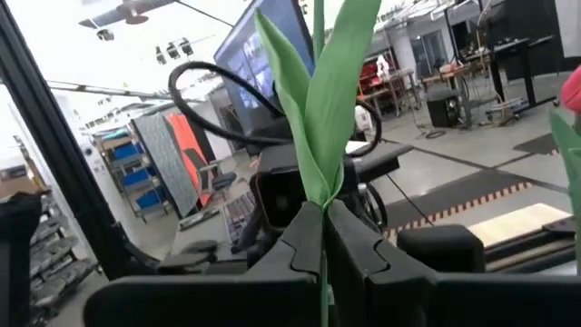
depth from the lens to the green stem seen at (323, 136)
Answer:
0.12 meters
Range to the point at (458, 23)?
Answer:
4.44 meters
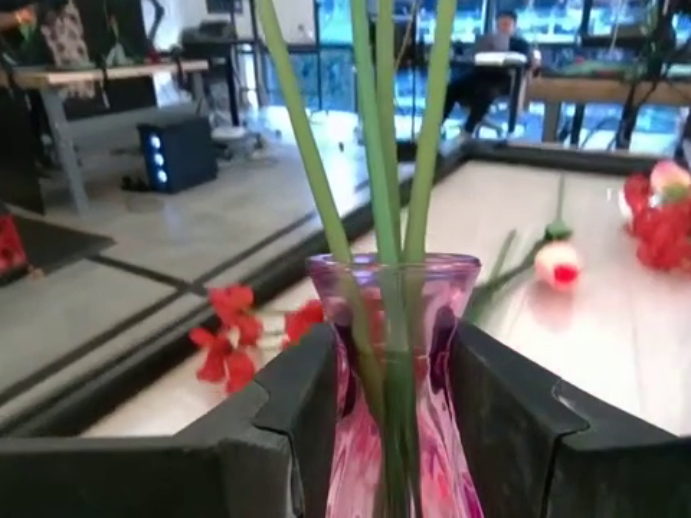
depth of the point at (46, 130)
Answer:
2.71 meters
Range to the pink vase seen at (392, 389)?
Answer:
0.09 meters
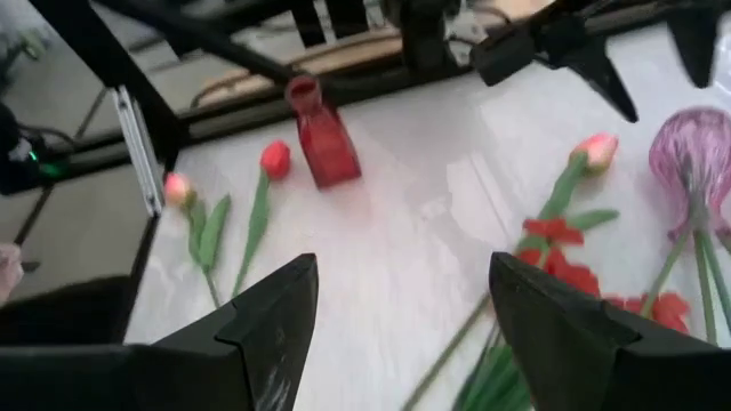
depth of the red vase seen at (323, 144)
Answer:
0.37 meters
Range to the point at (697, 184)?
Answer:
0.29 meters
